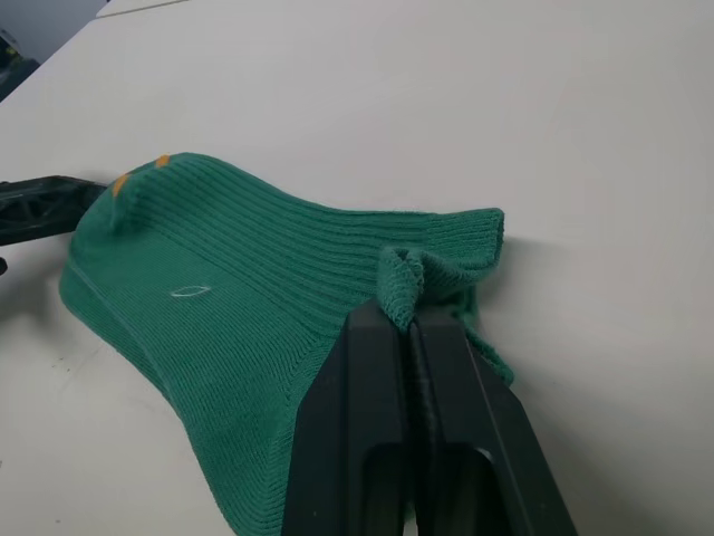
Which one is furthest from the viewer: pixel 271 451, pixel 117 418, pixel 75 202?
pixel 75 202

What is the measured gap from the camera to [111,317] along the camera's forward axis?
0.538 feet

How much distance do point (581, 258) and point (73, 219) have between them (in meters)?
0.227

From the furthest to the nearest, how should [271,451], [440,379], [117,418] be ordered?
1. [117,418]
2. [271,451]
3. [440,379]

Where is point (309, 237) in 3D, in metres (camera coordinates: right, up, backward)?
(-0.015, 0.010, -0.146)

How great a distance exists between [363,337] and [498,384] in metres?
0.022

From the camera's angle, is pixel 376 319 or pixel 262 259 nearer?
pixel 376 319

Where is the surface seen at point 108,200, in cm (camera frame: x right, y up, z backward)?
(-10.9, 2.9, -19.1)

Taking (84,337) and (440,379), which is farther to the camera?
(84,337)

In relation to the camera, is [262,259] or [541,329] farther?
[262,259]

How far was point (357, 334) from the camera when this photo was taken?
0.072 metres

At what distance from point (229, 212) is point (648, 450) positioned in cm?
15.3

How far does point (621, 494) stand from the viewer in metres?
0.085

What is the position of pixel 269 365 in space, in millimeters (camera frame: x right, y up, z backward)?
(-24, -27, -120)

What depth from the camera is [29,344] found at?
8.17 inches

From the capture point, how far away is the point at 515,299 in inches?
4.46

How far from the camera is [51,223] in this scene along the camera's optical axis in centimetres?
21.1

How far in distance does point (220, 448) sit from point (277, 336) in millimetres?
33

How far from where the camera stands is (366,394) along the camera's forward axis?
0.205 ft

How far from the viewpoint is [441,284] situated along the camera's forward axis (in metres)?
0.099

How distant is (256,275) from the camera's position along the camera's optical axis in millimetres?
151
